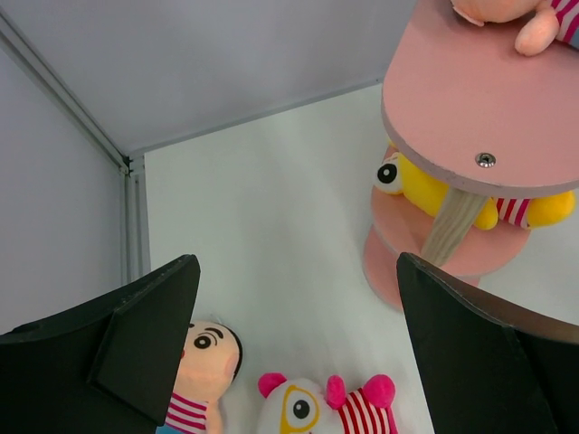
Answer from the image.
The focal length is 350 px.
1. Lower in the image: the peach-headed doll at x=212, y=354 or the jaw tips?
the peach-headed doll at x=212, y=354
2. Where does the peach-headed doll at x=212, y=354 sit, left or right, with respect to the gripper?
left
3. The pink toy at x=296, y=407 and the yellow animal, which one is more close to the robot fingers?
yellow animal
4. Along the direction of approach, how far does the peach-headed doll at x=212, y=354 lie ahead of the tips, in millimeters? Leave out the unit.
79
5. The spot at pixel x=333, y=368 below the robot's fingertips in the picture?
yes
